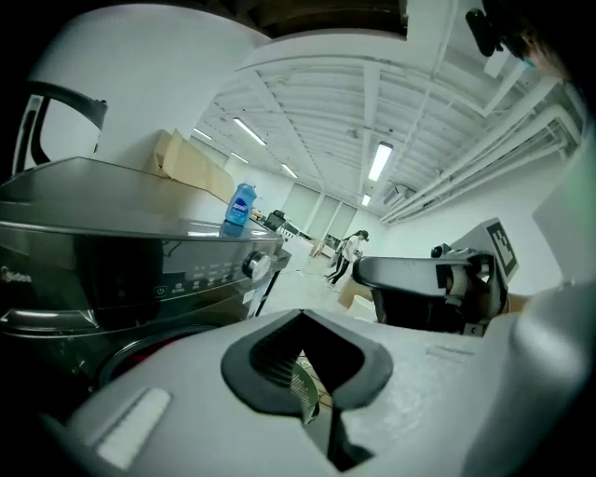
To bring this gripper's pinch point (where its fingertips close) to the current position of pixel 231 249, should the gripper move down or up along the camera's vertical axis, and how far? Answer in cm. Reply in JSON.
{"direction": "up", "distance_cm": 3.9}

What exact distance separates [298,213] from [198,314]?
508.1cm

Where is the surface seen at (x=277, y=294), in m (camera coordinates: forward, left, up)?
(1.968, 0.321, -0.800)

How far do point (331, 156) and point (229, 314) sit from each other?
11.822 feet

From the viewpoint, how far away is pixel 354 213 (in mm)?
4901

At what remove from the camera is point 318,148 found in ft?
9.747

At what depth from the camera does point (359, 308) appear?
205.5 centimetres

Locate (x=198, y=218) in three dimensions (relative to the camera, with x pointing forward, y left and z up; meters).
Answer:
(0.214, 0.177, 0.039)

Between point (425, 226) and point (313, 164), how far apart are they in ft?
10.989

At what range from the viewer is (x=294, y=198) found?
5.223 metres

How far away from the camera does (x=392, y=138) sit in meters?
1.375

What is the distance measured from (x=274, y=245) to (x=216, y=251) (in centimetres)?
16.2

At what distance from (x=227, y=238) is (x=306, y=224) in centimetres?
490.4

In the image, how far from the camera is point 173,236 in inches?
5.06

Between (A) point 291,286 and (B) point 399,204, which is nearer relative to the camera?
(A) point 291,286

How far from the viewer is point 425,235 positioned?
2003 millimetres

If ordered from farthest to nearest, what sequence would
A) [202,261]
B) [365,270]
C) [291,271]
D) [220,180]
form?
1. [291,271]
2. [220,180]
3. [202,261]
4. [365,270]

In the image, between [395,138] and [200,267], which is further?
[395,138]

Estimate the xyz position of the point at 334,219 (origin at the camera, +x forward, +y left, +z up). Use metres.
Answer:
(5.045, -1.282, 0.774)

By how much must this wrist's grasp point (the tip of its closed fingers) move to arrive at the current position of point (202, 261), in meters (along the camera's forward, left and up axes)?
(0.064, 0.145, 0.024)

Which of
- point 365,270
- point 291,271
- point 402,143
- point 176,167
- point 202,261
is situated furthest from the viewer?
point 291,271

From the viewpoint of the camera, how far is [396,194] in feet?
8.698

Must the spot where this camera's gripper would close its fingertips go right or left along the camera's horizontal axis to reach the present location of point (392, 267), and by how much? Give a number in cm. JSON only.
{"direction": "right", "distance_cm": 6.6}

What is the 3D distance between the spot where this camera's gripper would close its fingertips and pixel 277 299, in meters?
1.933

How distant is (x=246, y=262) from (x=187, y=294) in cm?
12.1

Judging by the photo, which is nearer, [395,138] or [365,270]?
[365,270]

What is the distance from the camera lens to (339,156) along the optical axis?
9.336 ft
